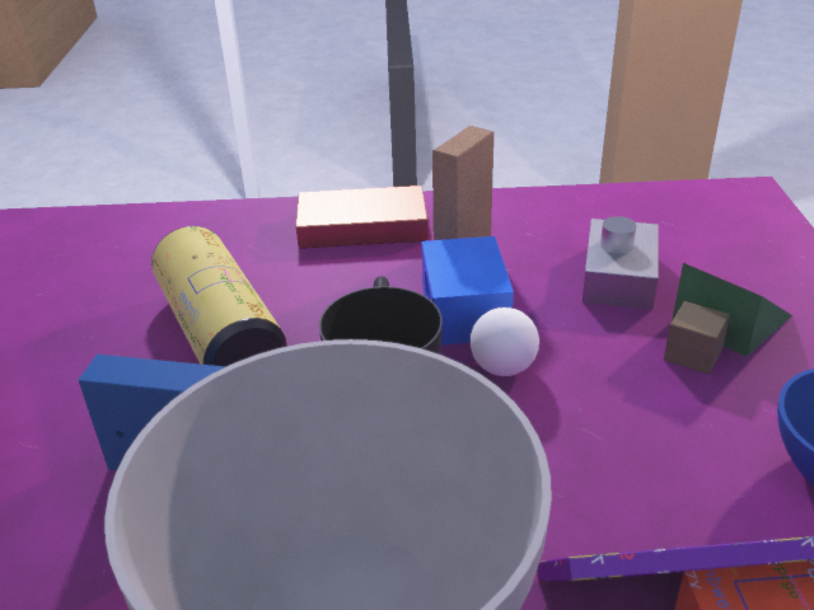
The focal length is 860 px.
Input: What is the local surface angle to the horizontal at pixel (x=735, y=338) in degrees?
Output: 90
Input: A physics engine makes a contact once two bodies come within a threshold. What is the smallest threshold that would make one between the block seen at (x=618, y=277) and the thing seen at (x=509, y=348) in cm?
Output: 7.2
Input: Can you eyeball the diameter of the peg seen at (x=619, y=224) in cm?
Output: 2.4
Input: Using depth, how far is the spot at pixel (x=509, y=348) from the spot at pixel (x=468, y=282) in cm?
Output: 6.4
